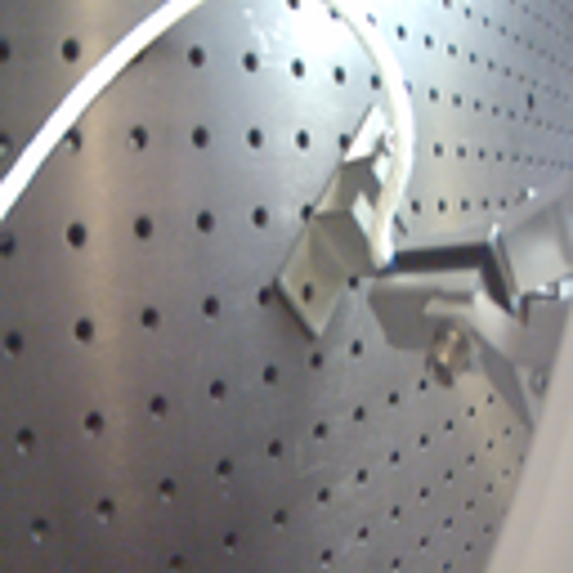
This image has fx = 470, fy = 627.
[request] Between the perforated board near column 136, row 405 and the small metal clip near column 342, row 212, what's the distance?
[reply] 0.095 meters
[request] the depth at the small metal clip near column 342, row 212?
[reply] 0.184 meters
[request] How far does the camera sit from the perforated board near column 136, row 405?
[reply] 0.158 meters
[request] What's the 3D distance the point at column 525, row 73 to the point at column 212, row 454?
[reply] 0.319 meters
[request] depth from camera for the point at column 176, row 396
[reply] 0.168 meters
[request] If I'm looking through this camera, how far away is the point at column 445, row 445?
[reply] 0.264 meters
[request] Depth estimate for the point at column 279, row 297, please.
[reply] 0.194 meters
